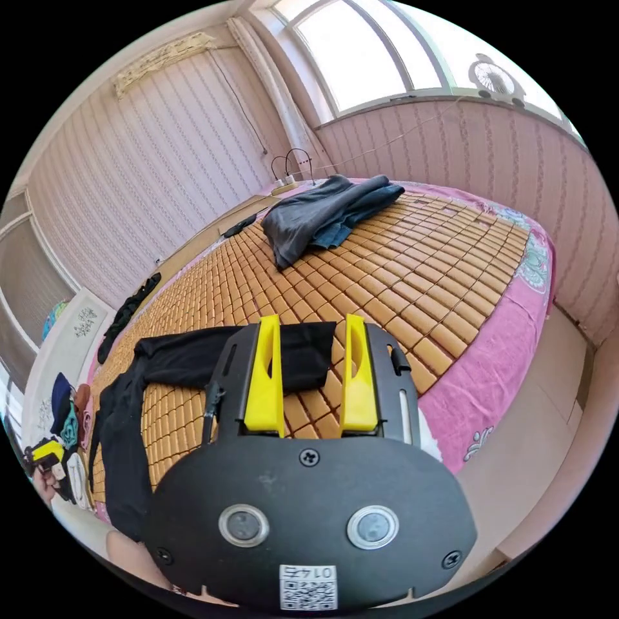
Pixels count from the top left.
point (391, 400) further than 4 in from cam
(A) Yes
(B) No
(B)
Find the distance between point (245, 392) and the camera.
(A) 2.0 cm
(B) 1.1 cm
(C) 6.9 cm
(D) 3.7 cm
(C)
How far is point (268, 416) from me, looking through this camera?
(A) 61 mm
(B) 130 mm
(A)
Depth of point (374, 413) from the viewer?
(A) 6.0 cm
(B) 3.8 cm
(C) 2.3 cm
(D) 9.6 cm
(A)
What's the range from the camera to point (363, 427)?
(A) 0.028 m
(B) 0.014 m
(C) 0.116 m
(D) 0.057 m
(D)
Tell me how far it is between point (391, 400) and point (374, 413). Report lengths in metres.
0.009 m
